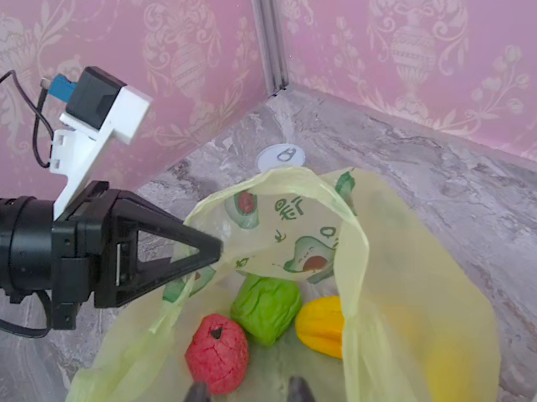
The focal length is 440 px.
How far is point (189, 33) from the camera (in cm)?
82.1
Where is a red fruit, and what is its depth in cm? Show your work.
Location: (217, 353)
Edge pixels: (191, 342), (246, 369)
Size in pixels = sqrt((246 - 191)^2 + (369 - 342)^2) = 61 px
Real size ≈ 6.1 cm
Depth = focal length * real size / size in pixels = 440 * 6.1 / 61 = 44.0 cm
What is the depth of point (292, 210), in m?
0.337
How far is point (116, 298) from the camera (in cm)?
29.3
